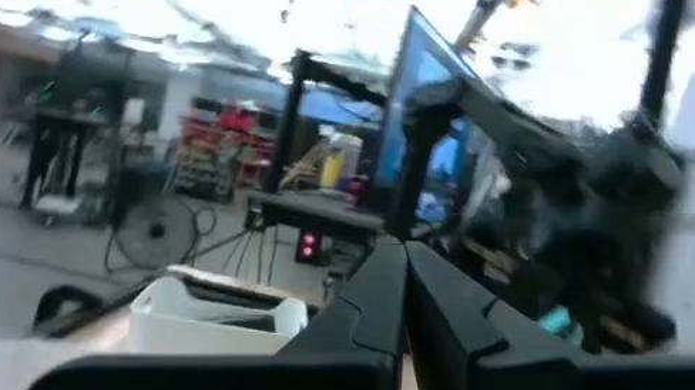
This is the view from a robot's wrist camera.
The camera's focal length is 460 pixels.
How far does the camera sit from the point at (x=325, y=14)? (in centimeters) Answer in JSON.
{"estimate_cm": 379.5}

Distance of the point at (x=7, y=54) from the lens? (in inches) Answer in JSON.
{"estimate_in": 155.4}

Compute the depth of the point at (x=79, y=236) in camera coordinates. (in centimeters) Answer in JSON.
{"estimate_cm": 317.0}

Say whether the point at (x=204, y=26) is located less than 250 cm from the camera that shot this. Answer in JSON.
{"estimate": false}

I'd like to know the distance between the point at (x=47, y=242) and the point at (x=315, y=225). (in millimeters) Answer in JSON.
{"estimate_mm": 2634}

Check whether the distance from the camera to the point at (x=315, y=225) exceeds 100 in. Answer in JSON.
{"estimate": false}

